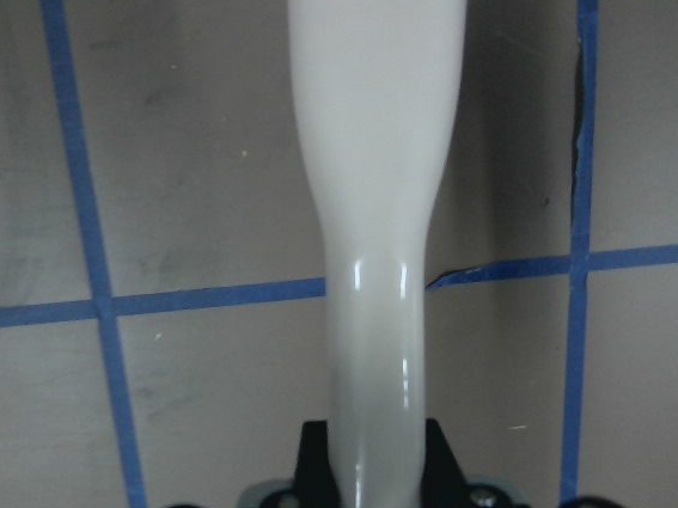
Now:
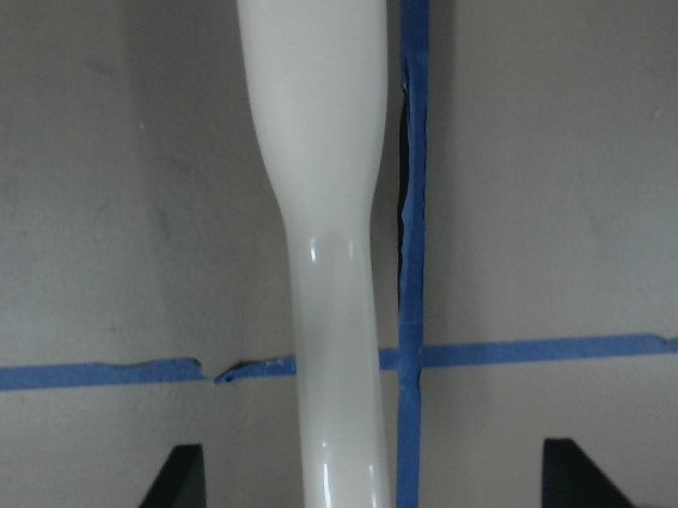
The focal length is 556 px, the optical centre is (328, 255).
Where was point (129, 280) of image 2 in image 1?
hidden
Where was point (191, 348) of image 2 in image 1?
hidden
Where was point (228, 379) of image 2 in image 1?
[439, 285]
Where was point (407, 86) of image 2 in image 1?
[581, 41]
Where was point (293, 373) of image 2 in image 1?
[487, 279]
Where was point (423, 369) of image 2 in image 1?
[589, 272]
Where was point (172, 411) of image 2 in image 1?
hidden
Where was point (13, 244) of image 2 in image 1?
[277, 183]
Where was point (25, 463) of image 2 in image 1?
[276, 363]
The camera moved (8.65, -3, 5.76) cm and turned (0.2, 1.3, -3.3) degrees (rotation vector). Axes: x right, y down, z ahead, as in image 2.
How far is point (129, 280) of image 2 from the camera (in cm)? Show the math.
Match in image 1: hidden, so can't triangulate
Depth by eye: about 20.9 cm
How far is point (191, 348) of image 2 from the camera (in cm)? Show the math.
Match in image 1: hidden, so can't triangulate
Depth by eye: about 21.8 cm
